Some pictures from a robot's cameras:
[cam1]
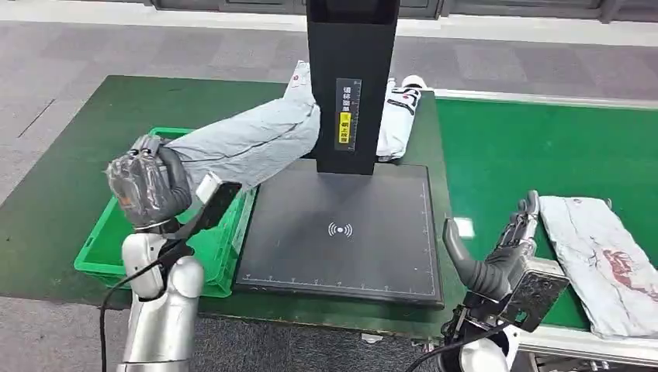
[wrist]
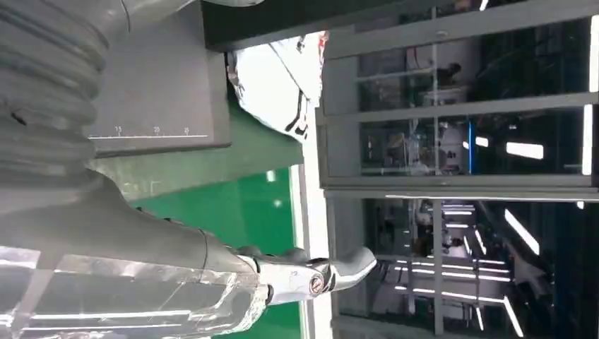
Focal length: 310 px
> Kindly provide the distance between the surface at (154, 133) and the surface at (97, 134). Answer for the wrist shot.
About 6.5 cm.
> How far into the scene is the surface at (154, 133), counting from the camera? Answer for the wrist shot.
About 33.5 cm.
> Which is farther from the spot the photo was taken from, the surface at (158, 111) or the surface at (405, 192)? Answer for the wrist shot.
The surface at (405, 192).
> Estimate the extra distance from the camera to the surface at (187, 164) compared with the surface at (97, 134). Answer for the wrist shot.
About 13.8 cm.
